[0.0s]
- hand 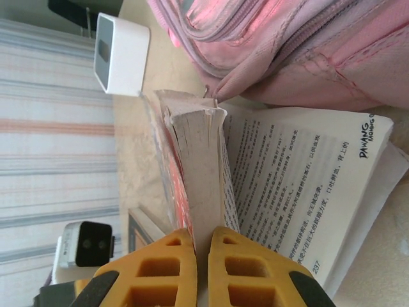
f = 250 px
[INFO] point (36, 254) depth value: 55.5 cm.
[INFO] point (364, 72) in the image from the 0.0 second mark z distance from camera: 9.6 cm.
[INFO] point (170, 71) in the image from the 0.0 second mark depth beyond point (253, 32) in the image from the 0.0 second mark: 21.5 cm.
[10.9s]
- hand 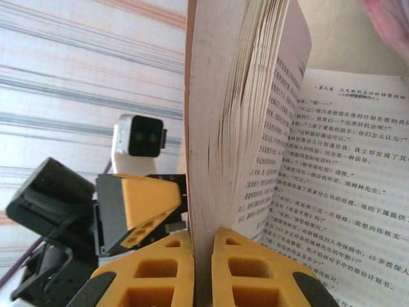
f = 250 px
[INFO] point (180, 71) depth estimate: 63.5 cm.
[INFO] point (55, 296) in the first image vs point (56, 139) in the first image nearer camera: Point (55, 296) in the first image.
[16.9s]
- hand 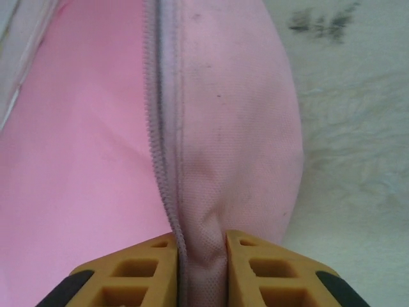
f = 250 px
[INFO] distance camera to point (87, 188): 19.1 cm.
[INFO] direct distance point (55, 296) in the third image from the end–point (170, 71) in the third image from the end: 28.8 cm.
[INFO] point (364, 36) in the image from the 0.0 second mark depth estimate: 9.3 cm.
